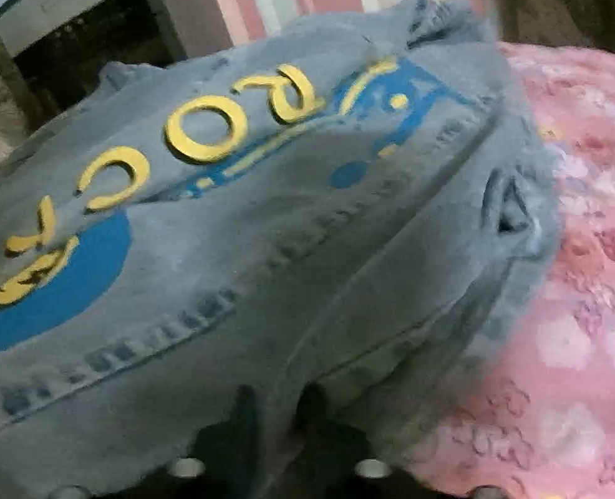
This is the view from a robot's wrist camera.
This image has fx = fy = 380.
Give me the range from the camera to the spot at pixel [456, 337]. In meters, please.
0.133 m.
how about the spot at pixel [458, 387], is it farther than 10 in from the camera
No.
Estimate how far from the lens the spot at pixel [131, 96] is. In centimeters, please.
26.4 cm.
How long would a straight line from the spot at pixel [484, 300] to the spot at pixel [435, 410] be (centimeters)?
4.9 cm.
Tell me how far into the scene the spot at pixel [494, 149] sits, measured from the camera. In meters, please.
0.182 m.
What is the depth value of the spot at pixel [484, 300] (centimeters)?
14.1 cm.
